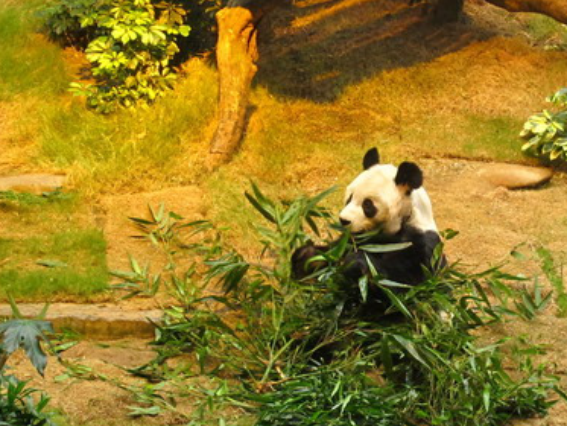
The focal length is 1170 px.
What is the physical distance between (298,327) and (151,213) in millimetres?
1846

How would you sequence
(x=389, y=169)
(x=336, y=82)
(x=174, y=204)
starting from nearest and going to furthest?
1. (x=389, y=169)
2. (x=174, y=204)
3. (x=336, y=82)

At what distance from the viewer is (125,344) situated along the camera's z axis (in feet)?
21.8

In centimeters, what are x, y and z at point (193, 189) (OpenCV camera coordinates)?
(-61, -16, 813)

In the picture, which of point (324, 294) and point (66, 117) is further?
point (66, 117)

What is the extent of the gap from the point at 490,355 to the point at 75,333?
2337 mm

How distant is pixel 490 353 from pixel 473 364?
0.21 metres

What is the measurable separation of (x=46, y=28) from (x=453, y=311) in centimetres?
516

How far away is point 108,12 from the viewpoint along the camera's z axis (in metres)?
9.05

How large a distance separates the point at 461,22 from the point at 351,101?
1658mm

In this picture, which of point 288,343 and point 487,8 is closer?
point 288,343

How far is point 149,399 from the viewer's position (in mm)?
5842

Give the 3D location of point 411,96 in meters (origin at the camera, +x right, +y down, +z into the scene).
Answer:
(1.04, -0.95, 9.52)

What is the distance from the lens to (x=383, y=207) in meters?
6.32

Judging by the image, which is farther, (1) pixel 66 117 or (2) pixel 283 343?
(1) pixel 66 117

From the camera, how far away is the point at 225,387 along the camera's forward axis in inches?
229

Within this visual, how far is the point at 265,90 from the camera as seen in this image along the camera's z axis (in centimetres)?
929

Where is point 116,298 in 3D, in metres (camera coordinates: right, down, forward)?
(-0.97, 0.50, 7.01)

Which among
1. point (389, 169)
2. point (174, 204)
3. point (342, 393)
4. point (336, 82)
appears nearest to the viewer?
point (342, 393)

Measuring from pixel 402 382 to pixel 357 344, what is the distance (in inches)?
12.7

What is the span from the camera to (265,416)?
5.29 metres

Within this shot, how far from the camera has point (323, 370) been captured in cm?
559

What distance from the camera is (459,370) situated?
18.3 ft
